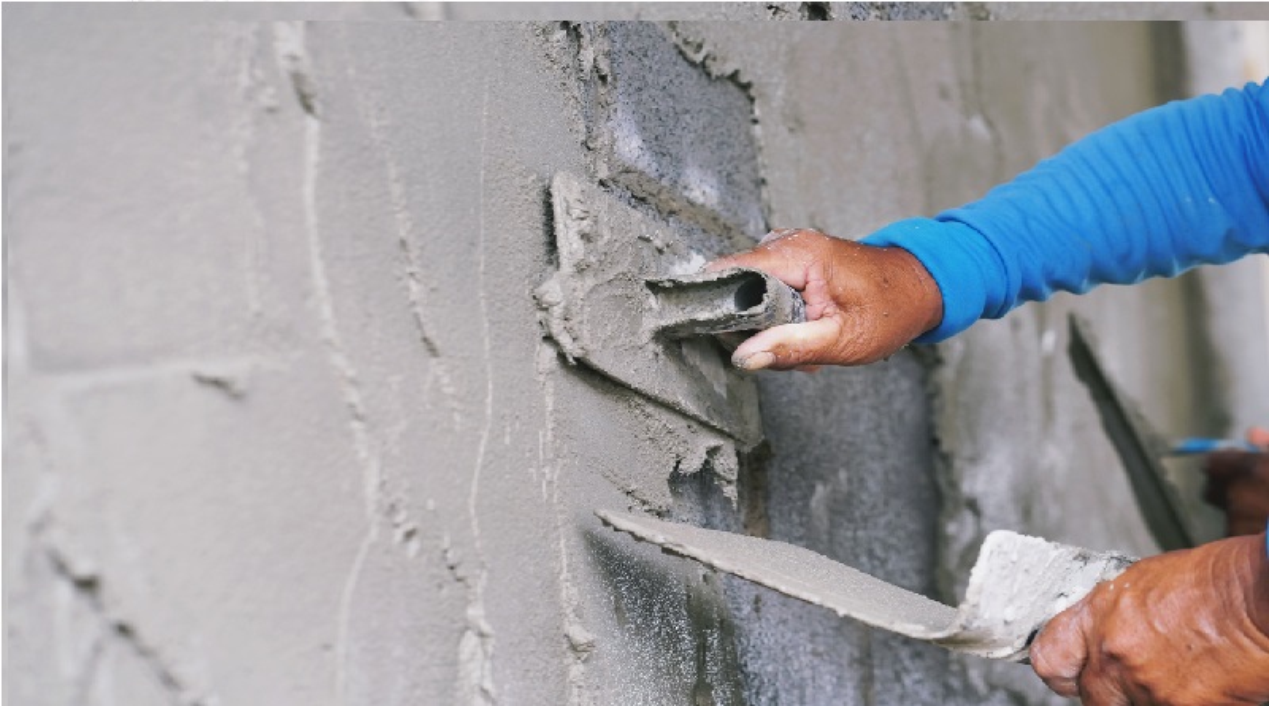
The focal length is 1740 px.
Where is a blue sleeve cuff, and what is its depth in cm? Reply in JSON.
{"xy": [950, 268], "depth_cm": 105.7}
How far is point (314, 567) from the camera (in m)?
0.758
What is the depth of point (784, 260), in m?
0.988
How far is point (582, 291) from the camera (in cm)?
90.2
